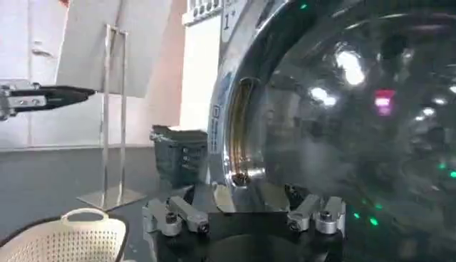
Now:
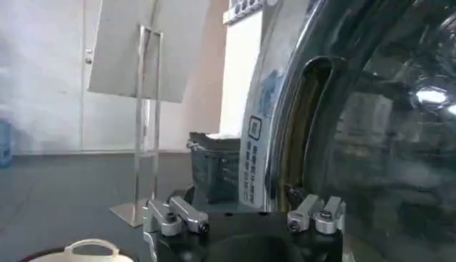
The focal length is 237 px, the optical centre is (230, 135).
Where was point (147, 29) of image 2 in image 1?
[113, 29]
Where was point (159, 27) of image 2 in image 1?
[124, 26]
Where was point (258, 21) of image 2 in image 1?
[214, 25]
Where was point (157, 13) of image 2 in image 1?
[122, 15]
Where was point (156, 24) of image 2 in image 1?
[121, 25]
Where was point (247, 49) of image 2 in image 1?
[205, 49]
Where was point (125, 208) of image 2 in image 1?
[94, 196]
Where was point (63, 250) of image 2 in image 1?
[59, 219]
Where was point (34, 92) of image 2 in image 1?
out of view
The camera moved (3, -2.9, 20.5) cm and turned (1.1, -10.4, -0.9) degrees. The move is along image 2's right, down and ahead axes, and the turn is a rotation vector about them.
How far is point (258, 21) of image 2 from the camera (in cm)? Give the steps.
Match in image 1: (214, 25)
Lens distortion: small
Corrected for the turn = (214, 25) rotated by (-1.1, 10.4, 0.9) degrees = (259, 30)
Disparity in y = 30 - 21 = 9 px, too small to triangulate
Depth ≈ 166.0 cm
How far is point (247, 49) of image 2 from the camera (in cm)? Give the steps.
Match in image 1: (205, 49)
Lens distortion: small
Corrected for the turn = (205, 49) rotated by (-1.1, 10.4, 0.9) degrees = (249, 54)
Disparity in y = 54 - 49 = 5 px, too small to triangulate
Depth ≈ 180.2 cm
